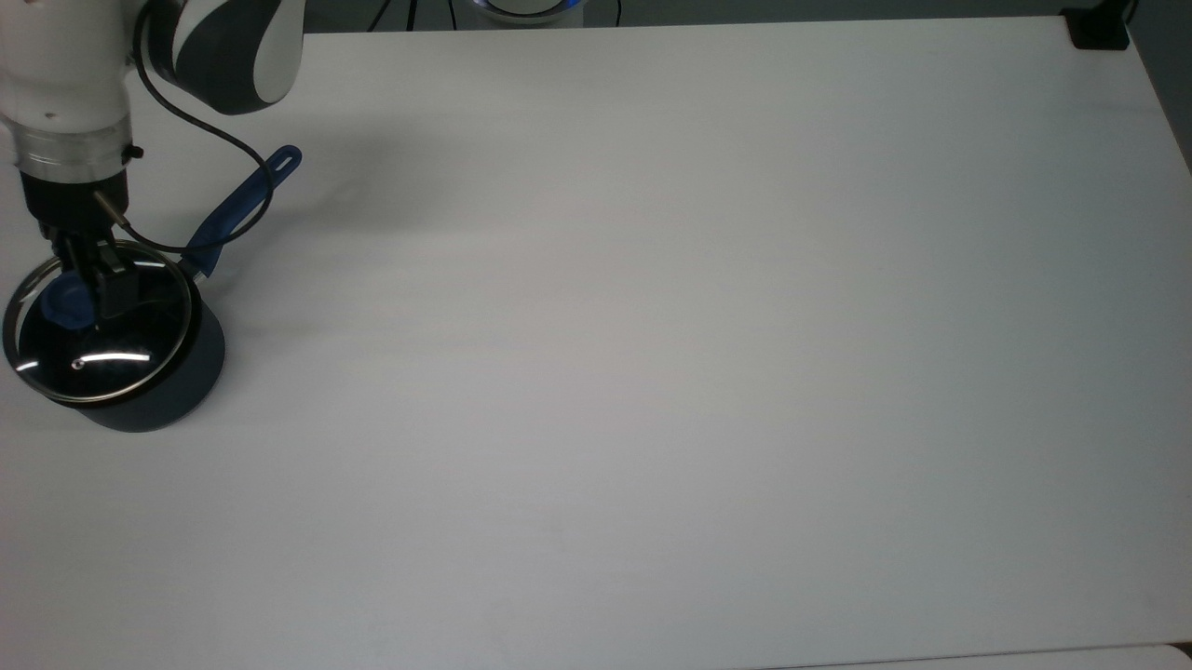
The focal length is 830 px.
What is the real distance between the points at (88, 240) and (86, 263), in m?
0.04
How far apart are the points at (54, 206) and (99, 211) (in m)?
0.03
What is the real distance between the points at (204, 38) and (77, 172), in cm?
14.4
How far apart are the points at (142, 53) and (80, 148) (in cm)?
8.5
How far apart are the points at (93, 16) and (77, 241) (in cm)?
21.7
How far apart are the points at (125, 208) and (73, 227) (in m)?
0.04
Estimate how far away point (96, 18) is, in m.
0.56
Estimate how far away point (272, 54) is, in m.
0.62
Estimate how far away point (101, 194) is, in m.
0.66
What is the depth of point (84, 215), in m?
0.66
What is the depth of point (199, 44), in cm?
60.5
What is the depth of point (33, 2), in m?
0.53
